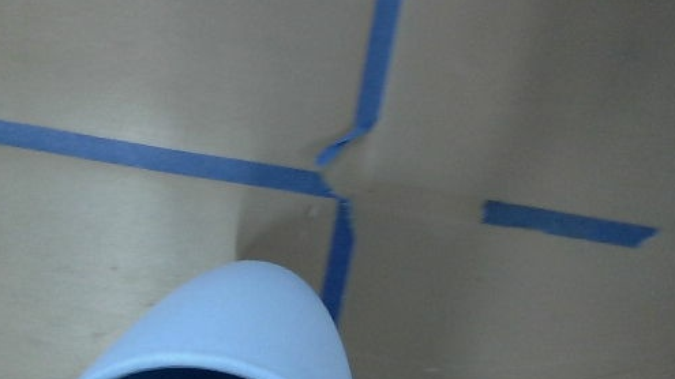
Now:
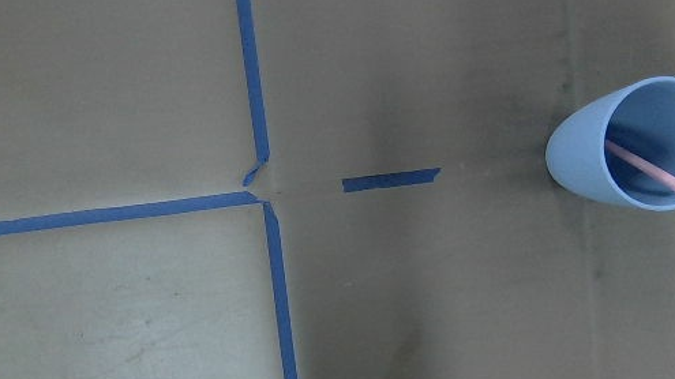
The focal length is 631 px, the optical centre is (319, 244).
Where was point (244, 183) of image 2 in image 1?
[320, 159]
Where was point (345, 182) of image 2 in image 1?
[488, 205]
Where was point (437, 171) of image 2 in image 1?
[649, 232]
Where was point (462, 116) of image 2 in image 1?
out of view
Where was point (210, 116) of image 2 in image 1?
[292, 23]
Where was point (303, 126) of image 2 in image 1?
[449, 88]
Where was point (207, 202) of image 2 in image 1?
[246, 172]
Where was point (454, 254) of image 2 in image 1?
[624, 373]
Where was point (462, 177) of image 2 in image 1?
out of view
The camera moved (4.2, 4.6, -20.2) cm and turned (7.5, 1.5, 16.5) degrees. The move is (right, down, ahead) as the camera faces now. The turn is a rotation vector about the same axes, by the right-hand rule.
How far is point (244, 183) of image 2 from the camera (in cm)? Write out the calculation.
Match in image 1: (320, 159)
Lens distortion: small
With the camera's turn undone = (320, 159) rotated by (-7.5, -1.5, -16.5) degrees = (292, 246)
Disparity in y = 246 − 183 = 63 px
Pixels from centre = 246 − 244 = 2 px
Depth = (focal length × move down − pixels from centre × move ahead) / disparity = (631 × 4.6 − 2 × (-20.2)) / 63 = (2902.6 − (-40.4)) / 63 = 2943 / 63 = 46.7 cm
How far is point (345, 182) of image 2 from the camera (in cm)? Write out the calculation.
Match in image 1: (488, 205)
Lens distortion: small
With the camera's turn undone = (488, 205) rotated by (-7.5, -1.5, -16.5) degrees = (464, 243)
Disparity in x = 464 − 345 = 119 px
Pixels from centre = 464 − 319 = 145 px
Depth = (focal length × move right − pixels from centre × move ahead) / disparity = (631 × 4.2 − 145 × (-20.2)) / 119 = (2650.2 − (-2929)) / 119 = 5579.2 / 119 = 46.9 cm
